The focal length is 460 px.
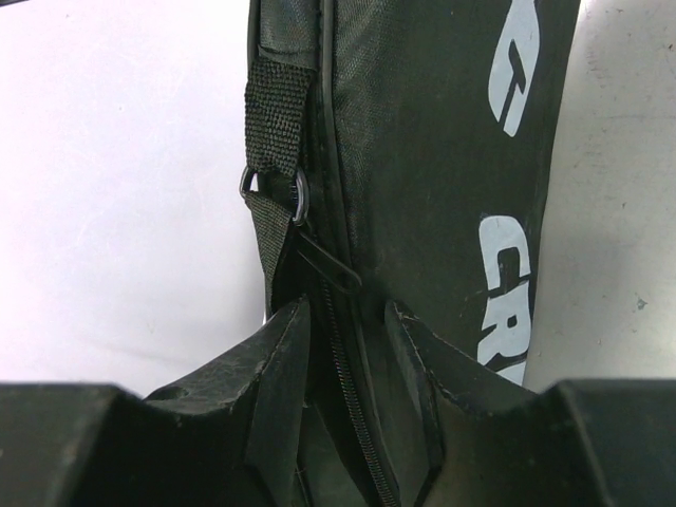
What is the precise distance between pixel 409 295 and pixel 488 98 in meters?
0.090

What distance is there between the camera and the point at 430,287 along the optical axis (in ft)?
0.558

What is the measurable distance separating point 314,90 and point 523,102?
139 millimetres

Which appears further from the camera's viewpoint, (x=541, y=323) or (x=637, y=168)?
(x=541, y=323)

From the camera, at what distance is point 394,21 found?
0.133m

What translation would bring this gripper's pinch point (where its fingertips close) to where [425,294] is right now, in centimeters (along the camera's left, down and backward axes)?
(-3.0, -0.3, -1.8)

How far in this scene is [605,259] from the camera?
9.39 inches

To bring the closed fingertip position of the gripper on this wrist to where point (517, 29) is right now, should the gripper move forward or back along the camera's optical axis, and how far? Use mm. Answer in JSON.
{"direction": "forward", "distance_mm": 48}

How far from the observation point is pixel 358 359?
5.72 inches

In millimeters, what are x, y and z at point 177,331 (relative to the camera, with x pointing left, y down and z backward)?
(237, 116, -690)

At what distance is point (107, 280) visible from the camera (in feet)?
2.027

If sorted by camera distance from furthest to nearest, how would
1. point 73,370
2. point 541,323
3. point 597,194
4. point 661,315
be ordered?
point 73,370 > point 541,323 > point 597,194 > point 661,315

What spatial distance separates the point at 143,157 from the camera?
597 millimetres

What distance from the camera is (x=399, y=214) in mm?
149

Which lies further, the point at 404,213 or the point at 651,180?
the point at 651,180

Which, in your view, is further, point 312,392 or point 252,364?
point 312,392

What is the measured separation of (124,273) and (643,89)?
606 mm

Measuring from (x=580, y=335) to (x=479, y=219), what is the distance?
11.0 centimetres

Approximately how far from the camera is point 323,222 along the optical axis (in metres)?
0.132

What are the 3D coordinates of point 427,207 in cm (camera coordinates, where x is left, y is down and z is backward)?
(-3.2, -1.6, -16.2)

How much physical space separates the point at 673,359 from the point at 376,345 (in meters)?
0.157

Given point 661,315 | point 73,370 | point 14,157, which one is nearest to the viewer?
point 661,315

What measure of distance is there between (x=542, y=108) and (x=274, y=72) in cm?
17.9

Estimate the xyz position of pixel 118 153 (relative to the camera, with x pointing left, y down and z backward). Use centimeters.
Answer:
(27.5, -12.5, -58.3)

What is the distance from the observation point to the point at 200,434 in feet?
0.154

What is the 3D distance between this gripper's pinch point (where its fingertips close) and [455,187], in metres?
0.067

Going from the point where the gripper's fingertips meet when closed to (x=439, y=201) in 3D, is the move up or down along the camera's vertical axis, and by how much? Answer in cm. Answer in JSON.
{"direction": "up", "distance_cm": 3.7}
